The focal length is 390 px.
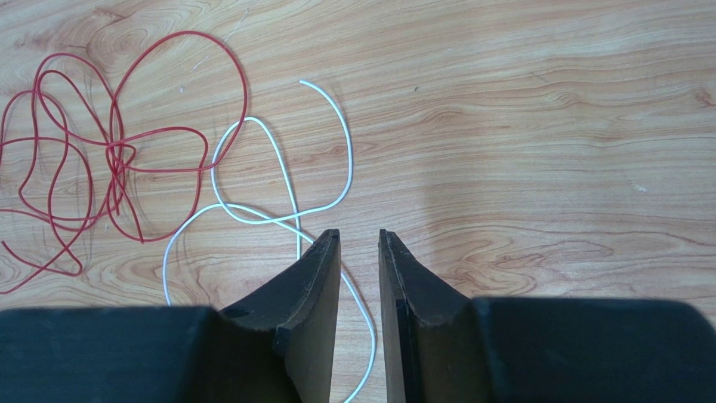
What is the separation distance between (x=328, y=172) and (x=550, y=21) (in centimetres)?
14.0

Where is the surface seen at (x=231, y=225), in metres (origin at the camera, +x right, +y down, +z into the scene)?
(-0.084, 0.016, 0.255)

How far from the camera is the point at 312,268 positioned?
0.332ft

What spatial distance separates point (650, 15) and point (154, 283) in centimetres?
33.4

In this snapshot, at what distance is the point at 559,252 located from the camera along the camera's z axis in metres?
0.189

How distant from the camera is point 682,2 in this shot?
16.8cm

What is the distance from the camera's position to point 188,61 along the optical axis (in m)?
0.263

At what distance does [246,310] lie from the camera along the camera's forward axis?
73mm

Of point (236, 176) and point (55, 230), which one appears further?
point (55, 230)

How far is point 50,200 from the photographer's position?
284 millimetres

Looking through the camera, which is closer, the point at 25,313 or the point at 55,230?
the point at 25,313

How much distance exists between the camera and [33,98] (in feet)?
1.046

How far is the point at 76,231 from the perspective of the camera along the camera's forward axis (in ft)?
1.006

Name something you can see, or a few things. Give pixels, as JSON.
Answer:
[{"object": "loose white cable", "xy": [350, 157]}]

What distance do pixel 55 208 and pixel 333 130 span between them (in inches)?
10.04

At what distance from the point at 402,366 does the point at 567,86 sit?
0.176 metres

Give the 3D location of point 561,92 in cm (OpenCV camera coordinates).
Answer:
(10.0, -5.3, 18.6)

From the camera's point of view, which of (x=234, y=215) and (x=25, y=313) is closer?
(x=25, y=313)
